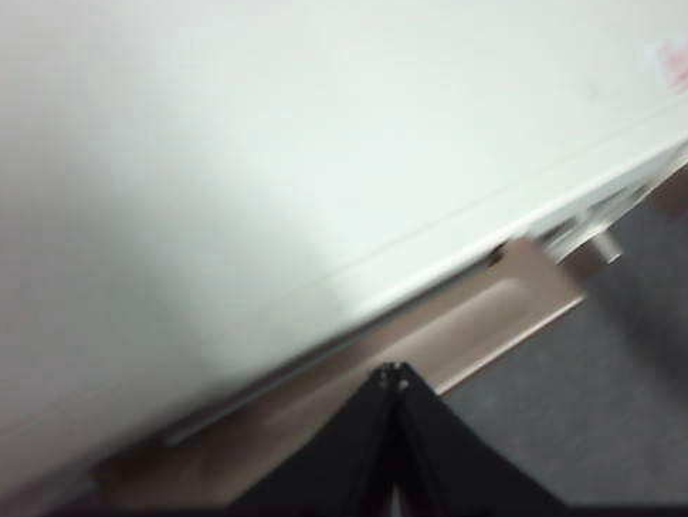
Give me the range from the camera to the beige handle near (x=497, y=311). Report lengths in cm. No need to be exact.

18 centimetres.

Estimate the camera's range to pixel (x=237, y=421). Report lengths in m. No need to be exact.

0.15 metres.

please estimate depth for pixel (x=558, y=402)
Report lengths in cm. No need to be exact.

38 centimetres.

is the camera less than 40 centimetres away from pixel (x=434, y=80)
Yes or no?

Yes.

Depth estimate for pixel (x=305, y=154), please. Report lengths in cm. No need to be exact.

17 centimetres.

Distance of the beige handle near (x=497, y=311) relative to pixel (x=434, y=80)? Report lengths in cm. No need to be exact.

7 centimetres.

